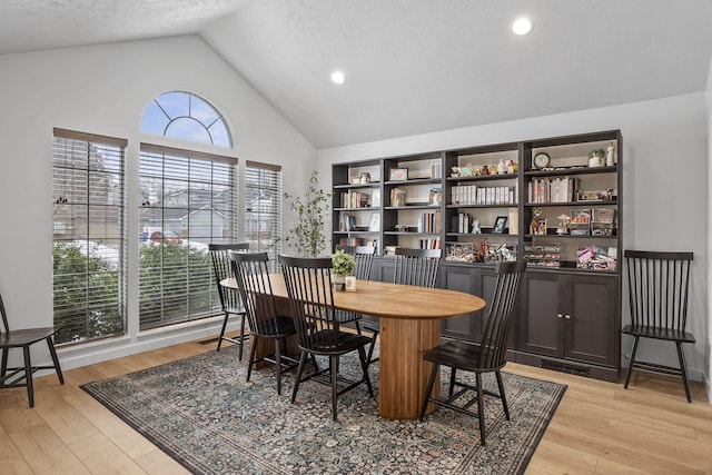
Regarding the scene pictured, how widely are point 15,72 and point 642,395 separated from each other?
551cm

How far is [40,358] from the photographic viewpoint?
3354 mm

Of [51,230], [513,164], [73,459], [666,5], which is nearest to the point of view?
[73,459]

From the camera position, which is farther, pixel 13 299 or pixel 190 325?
pixel 190 325

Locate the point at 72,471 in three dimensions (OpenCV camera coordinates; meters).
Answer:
(-1.46, 1.21, 2.07)

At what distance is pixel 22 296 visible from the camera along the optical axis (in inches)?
128

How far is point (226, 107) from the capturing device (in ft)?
15.6

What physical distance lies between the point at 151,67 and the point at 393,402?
3885mm

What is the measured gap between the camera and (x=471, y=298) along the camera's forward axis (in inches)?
111

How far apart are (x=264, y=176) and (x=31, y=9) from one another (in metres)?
2.95

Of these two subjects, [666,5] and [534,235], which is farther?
[534,235]

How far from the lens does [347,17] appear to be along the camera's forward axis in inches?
143

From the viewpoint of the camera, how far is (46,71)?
3348 mm

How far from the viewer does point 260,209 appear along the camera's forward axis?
5.23 meters

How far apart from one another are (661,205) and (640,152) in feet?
1.62

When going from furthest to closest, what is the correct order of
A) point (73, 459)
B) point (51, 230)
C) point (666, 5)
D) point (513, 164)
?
point (513, 164) > point (51, 230) > point (666, 5) > point (73, 459)

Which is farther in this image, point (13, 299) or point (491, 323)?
point (13, 299)

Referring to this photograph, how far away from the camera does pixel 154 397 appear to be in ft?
9.63

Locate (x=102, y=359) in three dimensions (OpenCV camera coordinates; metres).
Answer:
(-2.35, 1.14, 3.73)

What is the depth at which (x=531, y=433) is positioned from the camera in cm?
246

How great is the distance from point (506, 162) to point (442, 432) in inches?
107

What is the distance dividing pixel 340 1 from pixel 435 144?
1.95 meters

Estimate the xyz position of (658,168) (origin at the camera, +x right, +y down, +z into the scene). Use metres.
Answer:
(2.63, -0.60, 3.49)
